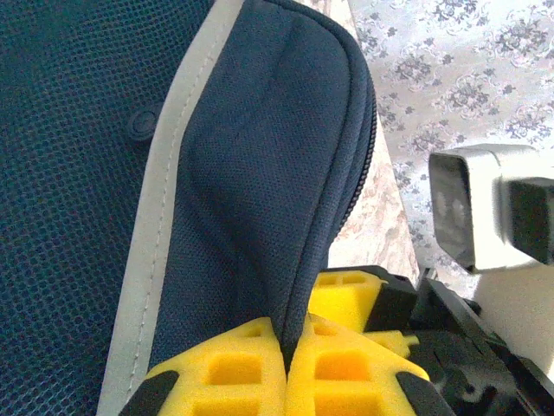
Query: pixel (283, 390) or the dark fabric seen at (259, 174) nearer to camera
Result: pixel (283, 390)
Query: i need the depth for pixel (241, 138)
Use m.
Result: 0.091m
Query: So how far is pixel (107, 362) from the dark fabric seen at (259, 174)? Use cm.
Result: 6.3cm
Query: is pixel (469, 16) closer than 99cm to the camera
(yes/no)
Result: yes
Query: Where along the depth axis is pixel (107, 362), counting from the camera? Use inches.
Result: 3.5in
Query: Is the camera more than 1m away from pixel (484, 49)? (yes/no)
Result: no
